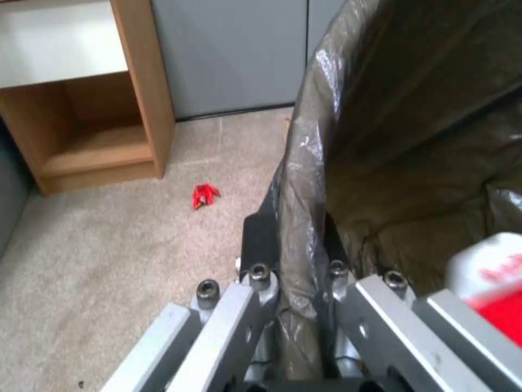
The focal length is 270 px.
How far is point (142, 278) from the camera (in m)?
0.667
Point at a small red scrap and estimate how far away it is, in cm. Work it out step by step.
Location: (204, 194)
Edges: (192, 198), (217, 189)
Size in the image = √((217 - 192)² + (198 - 189)²) = 27 px
Physical size ≈ 8.0 cm
Depth = focal length × physical size / size in the image = 270 × 8.0 / 27 = 80.0 cm
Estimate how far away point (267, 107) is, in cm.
121.2
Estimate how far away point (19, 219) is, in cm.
82.1
